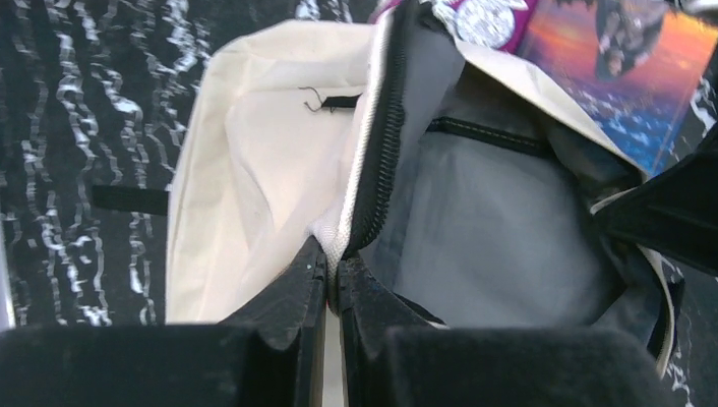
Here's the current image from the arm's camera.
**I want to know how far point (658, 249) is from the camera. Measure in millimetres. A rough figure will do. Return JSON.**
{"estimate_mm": 260}

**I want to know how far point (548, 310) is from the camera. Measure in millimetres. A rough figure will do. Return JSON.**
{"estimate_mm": 358}

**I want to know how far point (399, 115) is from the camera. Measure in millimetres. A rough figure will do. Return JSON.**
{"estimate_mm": 154}

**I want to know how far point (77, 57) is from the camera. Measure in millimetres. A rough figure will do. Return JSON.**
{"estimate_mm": 476}

